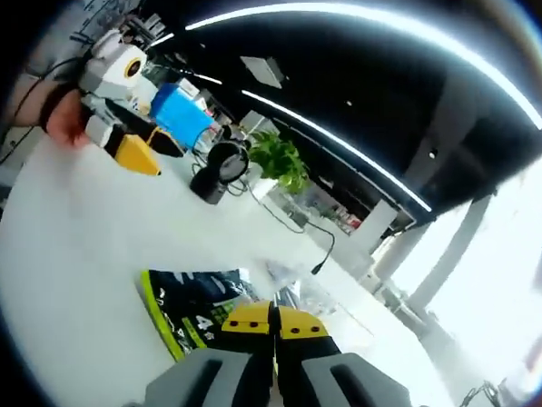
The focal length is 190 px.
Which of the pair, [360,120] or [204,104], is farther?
[360,120]

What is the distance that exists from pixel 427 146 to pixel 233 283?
305.8 centimetres

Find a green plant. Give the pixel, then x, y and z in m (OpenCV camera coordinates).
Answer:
(281,164), at (0.048, -0.173, 0.849)

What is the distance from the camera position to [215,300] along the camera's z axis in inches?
6.65

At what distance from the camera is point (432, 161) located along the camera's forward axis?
2116 mm

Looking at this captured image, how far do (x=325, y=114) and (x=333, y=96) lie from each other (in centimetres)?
69.8

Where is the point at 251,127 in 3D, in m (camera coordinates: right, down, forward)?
(-0.586, -2.247, 5.392)

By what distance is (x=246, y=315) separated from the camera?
0.287 feet

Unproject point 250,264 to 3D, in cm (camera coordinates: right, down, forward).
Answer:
(-3.5, 10.0, 30.5)

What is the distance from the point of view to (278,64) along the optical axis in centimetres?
310.0

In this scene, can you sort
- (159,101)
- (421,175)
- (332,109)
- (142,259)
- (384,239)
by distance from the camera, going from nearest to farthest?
(142,259) < (159,101) < (421,175) < (332,109) < (384,239)

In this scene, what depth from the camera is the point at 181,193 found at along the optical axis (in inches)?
13.23

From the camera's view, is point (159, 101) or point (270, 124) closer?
point (159, 101)

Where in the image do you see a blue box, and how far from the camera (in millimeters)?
[182,115], 557 millimeters

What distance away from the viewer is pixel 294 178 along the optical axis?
886 mm

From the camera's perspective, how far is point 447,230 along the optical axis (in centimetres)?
211.9

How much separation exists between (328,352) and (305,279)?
1.235ft

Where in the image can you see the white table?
[83, 260]

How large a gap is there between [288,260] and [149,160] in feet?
1.30

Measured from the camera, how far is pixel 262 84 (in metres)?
4.21
